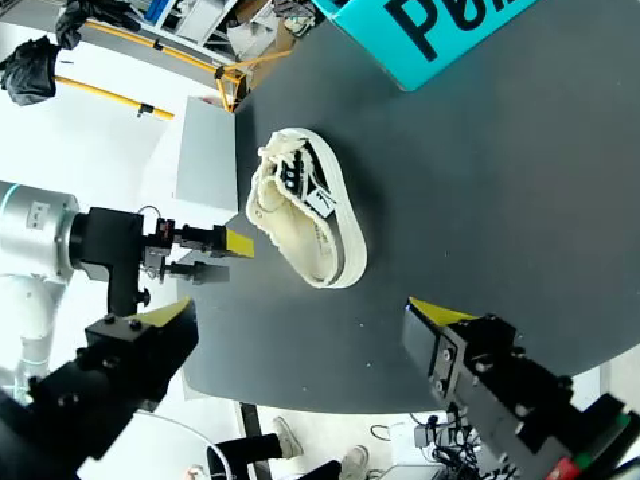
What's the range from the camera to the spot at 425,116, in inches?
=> 11.8in
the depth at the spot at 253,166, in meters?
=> 0.555m
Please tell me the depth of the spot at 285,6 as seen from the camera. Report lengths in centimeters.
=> 126.5cm
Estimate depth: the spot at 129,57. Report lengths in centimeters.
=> 143.8cm
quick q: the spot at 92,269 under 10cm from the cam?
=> nope
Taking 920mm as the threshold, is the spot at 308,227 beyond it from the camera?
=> nope
